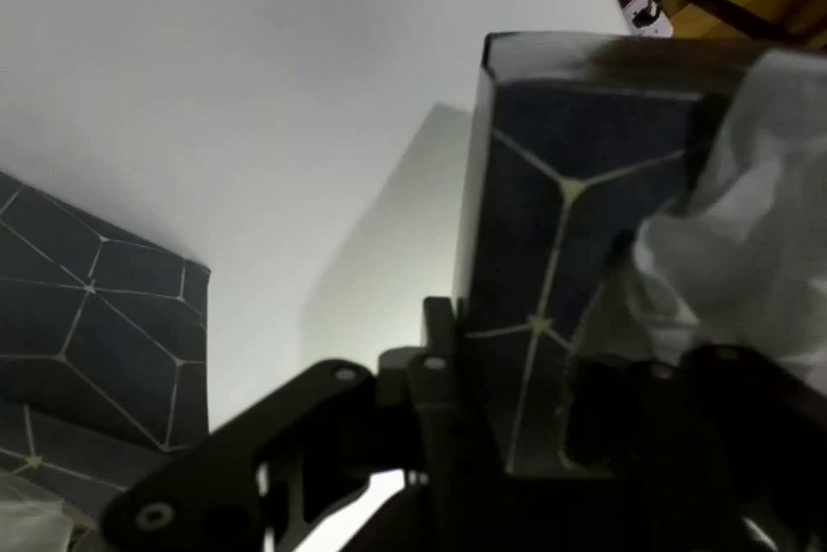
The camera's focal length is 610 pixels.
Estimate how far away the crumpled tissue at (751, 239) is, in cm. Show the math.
Real size ≈ 5.6 cm
Endpoints: (728, 343), (794, 53)
Size in the image = √((794 − 728)² + (343 − 53)²) = 297 px
Depth = focal length × real size ÷ size in the image = 610 × 5.6 ÷ 297 = 11.5 cm
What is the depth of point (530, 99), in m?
0.112
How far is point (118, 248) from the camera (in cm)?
26.7
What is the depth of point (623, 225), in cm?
12.1
